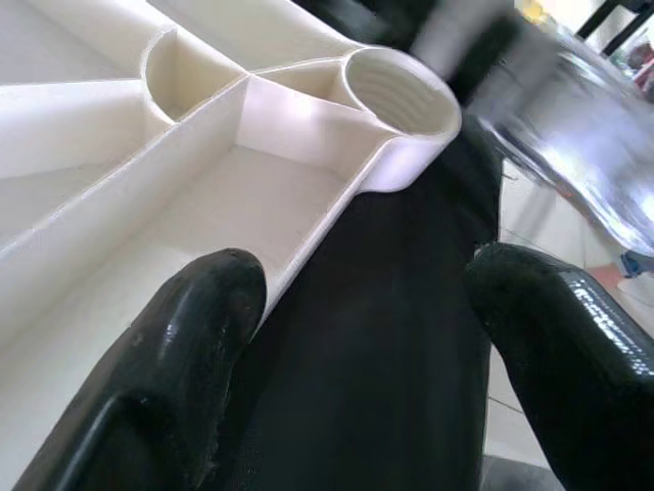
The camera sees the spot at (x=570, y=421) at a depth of 63 mm.
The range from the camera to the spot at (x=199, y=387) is 65 mm.
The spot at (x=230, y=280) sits 81 mm from the camera.
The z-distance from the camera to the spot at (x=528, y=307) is 75 mm.
